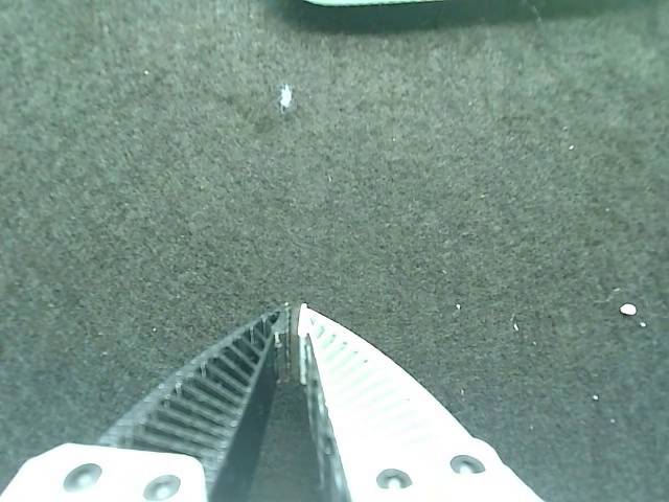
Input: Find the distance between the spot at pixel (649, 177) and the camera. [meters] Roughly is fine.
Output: 0.13 m.
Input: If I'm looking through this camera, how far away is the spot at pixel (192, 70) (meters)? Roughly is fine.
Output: 0.14 m.
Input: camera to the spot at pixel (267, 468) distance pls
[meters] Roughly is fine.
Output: 0.13 m.
